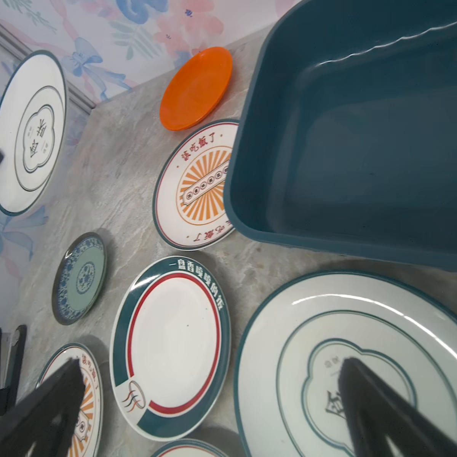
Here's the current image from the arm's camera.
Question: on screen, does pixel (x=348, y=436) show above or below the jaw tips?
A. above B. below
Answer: B.

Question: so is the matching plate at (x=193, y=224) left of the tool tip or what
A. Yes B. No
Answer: A.

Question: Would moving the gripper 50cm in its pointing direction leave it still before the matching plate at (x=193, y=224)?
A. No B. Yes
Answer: A.

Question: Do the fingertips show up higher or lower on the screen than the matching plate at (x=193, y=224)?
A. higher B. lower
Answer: B.

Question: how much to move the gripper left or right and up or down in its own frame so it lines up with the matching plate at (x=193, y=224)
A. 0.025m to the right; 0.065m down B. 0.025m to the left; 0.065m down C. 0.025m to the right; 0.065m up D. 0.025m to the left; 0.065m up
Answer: B.

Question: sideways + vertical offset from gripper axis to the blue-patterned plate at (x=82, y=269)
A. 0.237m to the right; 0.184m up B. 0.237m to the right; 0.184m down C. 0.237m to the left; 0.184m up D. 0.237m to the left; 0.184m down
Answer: D.

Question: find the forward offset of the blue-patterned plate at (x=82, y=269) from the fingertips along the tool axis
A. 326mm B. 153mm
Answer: A.

